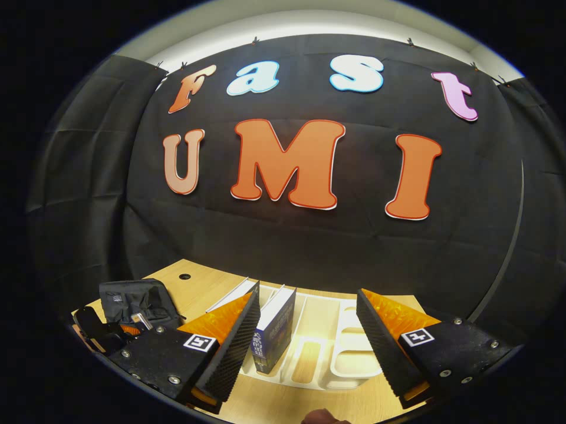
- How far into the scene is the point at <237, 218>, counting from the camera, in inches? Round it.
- 26 in.
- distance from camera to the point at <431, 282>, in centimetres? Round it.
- 50 cm.
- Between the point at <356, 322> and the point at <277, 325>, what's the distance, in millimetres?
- 153 mm.
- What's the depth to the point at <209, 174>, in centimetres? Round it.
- 66 cm.
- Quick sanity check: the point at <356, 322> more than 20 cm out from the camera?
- Yes.
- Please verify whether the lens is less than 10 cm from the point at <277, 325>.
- No.
